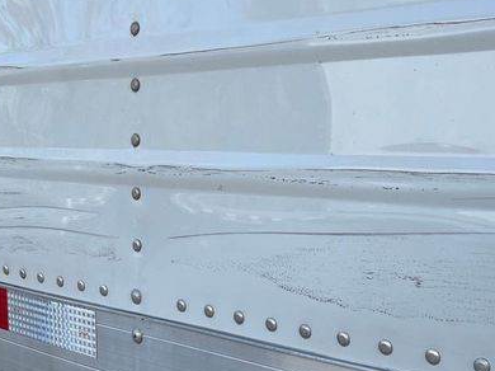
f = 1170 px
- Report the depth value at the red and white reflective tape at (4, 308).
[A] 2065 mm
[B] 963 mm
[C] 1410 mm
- [C] 1410 mm
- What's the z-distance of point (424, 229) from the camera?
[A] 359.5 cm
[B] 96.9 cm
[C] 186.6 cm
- [B] 96.9 cm
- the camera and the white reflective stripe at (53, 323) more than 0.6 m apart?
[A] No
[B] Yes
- [B] Yes
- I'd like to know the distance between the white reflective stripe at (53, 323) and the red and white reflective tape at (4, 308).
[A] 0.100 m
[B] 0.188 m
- [A] 0.100 m
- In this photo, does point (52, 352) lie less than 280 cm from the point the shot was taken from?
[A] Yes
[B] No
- [A] Yes
